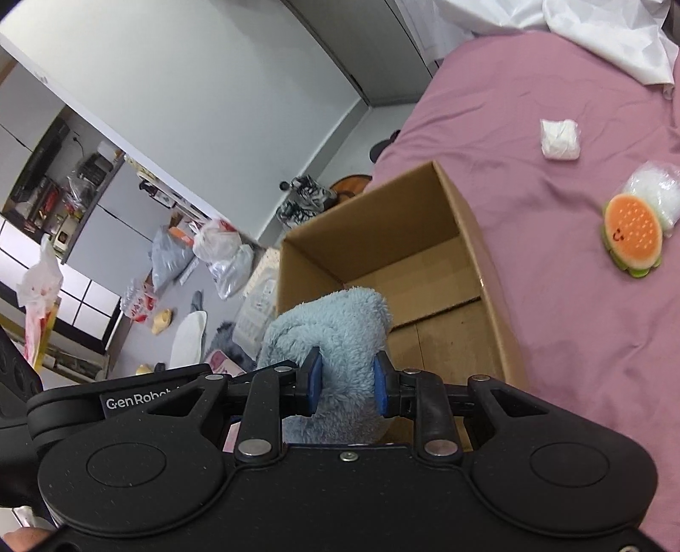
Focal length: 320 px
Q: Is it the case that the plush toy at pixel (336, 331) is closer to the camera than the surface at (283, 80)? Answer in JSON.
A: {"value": true}
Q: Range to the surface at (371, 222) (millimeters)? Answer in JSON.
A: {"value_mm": 264}
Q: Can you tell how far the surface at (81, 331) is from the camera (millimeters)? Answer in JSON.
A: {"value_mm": 2115}
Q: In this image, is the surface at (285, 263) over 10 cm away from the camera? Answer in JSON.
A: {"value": true}
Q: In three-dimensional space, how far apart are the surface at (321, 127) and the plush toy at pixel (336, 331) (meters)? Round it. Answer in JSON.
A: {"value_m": 1.41}
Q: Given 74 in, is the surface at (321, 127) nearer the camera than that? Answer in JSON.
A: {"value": true}
